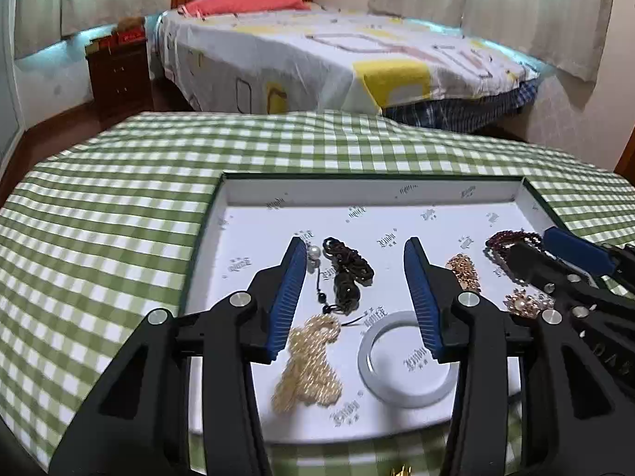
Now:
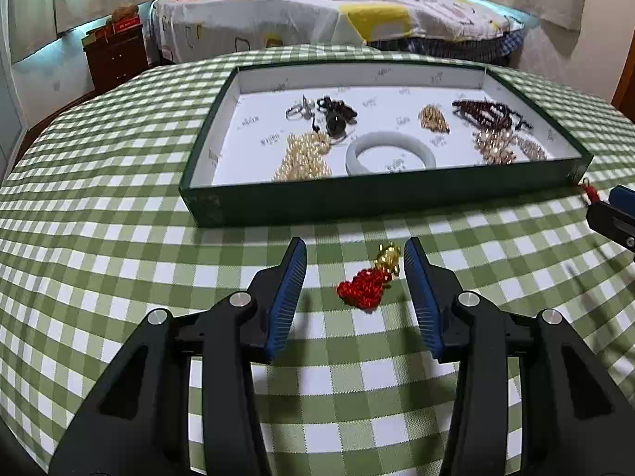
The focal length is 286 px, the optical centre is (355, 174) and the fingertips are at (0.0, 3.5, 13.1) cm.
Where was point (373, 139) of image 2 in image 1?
[392, 319]
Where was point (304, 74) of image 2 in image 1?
[308, 189]
